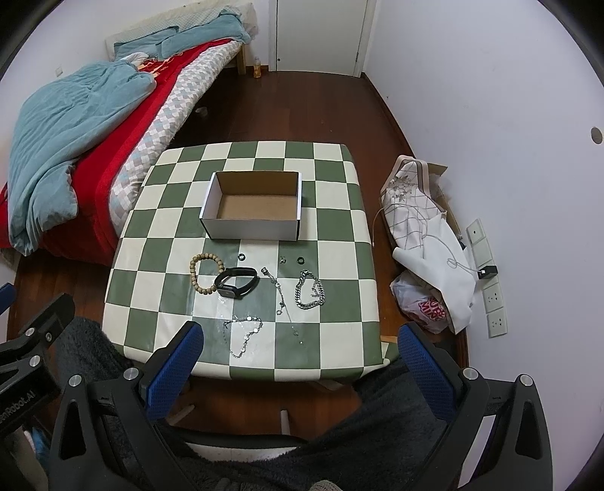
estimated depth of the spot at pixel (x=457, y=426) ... 4.0cm.
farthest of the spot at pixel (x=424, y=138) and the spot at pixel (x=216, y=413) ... The spot at pixel (x=424, y=138).
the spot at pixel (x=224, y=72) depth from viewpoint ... 173.5cm.
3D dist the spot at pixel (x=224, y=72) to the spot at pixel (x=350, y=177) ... 225.2cm.
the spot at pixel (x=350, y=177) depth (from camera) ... 54.6cm.
